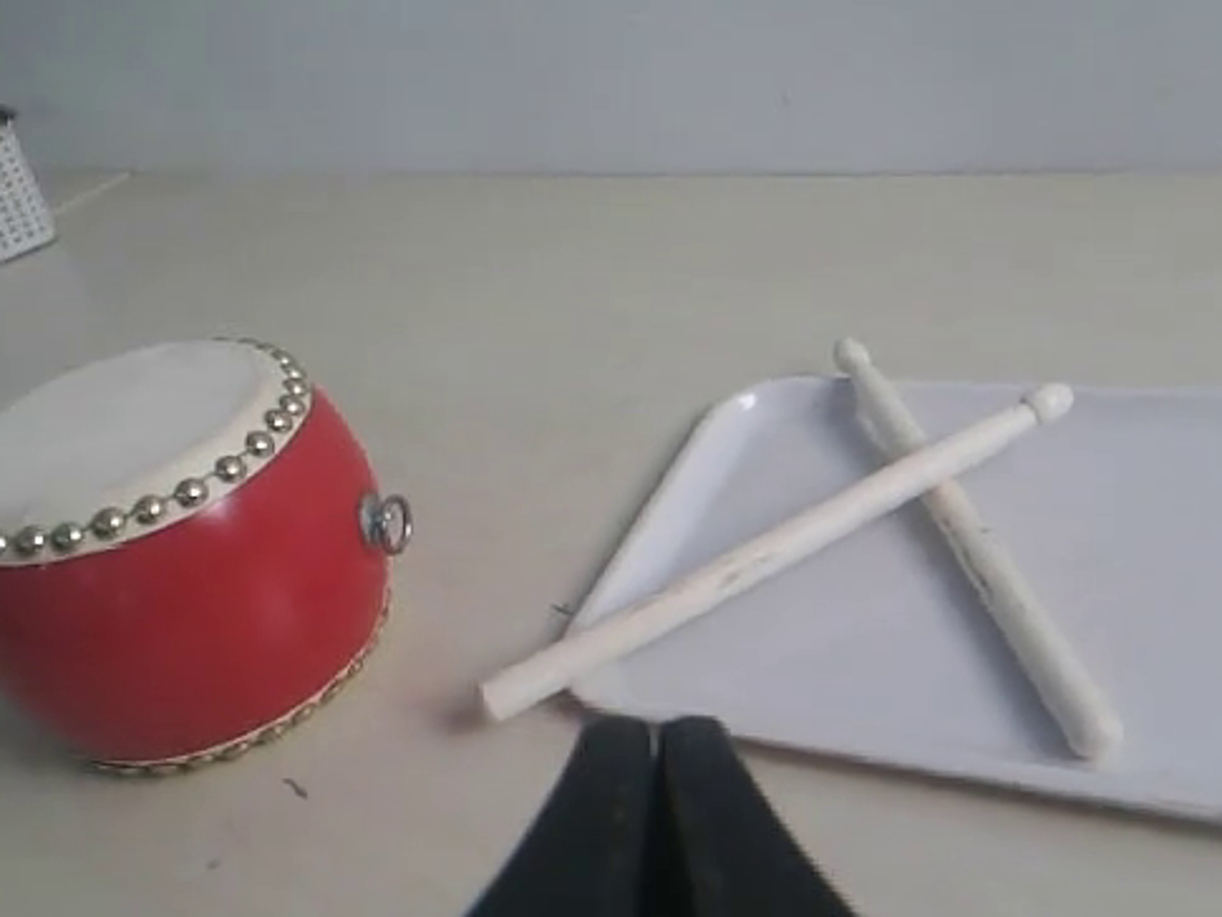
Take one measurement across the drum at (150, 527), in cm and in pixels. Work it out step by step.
True size ≈ 14.5 cm
Endpoints: (43, 384), (295, 721)
Size in pixels = sqrt((295 - 43)^2 + (721 - 384)^2) = 421 px
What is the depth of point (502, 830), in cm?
36.7
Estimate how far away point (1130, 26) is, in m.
0.602
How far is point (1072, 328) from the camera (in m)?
0.532
